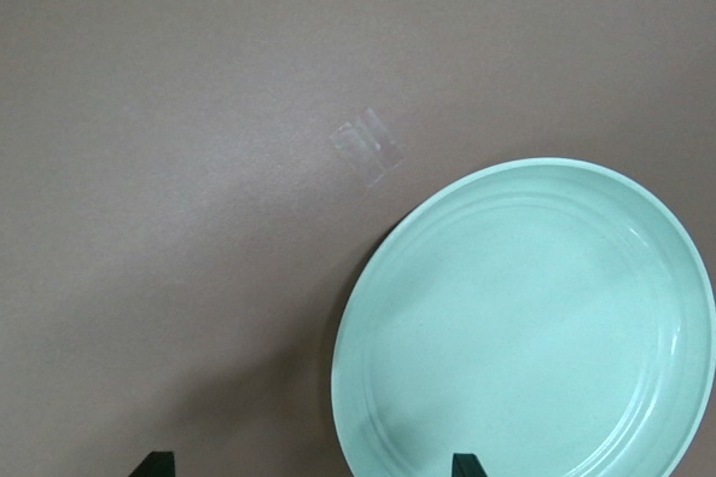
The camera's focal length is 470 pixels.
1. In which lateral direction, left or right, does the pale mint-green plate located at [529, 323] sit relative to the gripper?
right
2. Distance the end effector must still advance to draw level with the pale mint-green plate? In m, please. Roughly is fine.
0.08
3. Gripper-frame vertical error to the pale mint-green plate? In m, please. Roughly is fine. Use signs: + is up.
+0.04
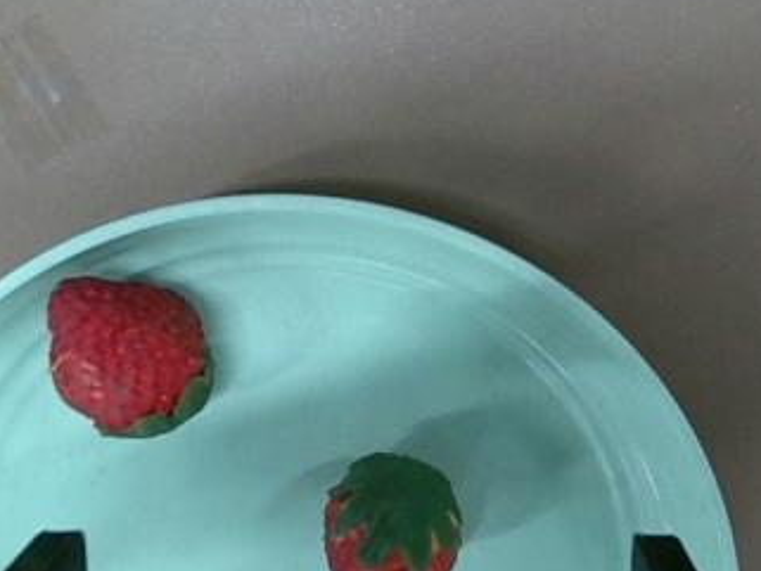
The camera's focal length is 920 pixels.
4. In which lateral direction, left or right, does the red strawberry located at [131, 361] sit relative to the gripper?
left
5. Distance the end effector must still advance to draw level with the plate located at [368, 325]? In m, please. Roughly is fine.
0.05
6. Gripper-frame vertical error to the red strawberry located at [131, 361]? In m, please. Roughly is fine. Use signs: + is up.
+0.03
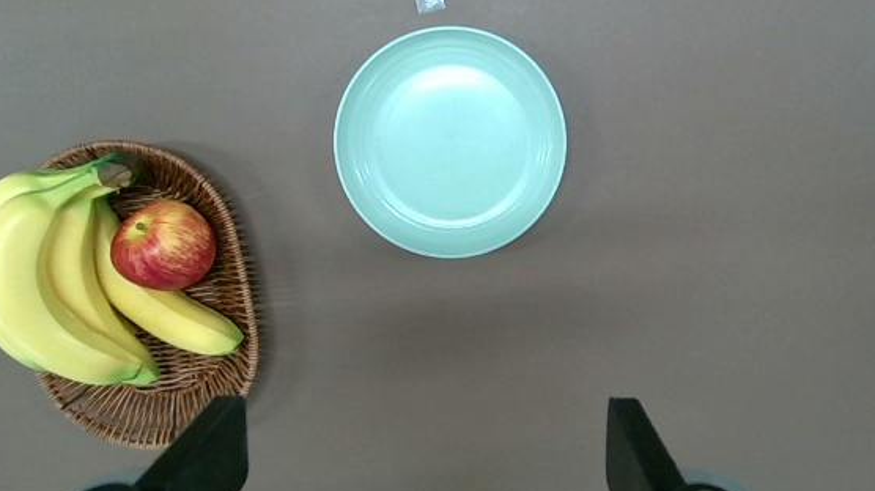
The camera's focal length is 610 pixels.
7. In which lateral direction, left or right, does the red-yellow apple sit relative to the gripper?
left
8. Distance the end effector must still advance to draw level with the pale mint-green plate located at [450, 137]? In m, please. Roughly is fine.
0.38
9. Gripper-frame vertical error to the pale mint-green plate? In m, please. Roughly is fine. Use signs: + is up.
+0.07
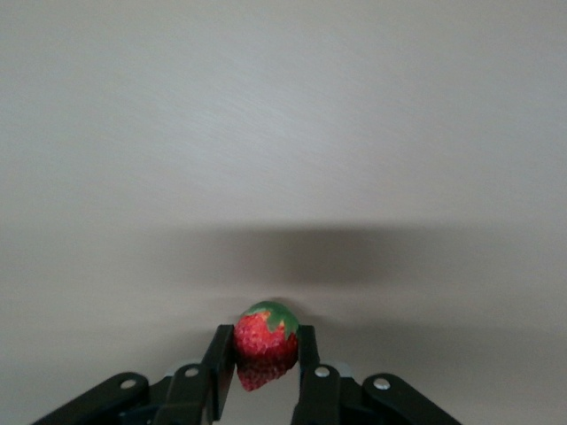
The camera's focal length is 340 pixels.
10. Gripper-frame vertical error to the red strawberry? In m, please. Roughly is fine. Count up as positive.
+0.02
